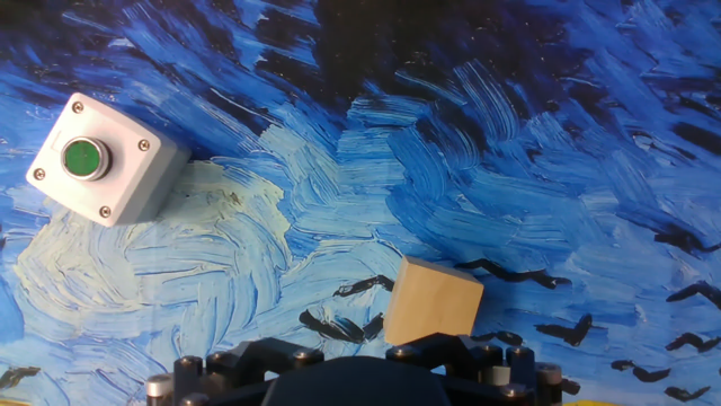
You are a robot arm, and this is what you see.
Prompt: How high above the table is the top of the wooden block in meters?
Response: 0.058 m

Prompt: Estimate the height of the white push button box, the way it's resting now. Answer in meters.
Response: 0.084 m

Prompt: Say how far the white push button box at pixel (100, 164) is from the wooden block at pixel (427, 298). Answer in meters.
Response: 0.241 m

